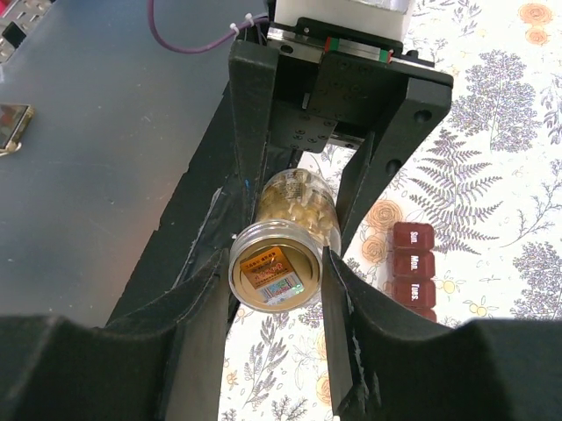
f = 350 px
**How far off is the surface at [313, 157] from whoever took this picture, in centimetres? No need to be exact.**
42

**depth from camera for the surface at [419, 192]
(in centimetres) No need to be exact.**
39

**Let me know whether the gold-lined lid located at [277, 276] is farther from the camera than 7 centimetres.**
Yep

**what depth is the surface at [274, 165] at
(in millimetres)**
424

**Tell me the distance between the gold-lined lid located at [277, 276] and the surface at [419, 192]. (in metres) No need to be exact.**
0.30

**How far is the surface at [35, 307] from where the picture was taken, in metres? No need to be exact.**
0.39

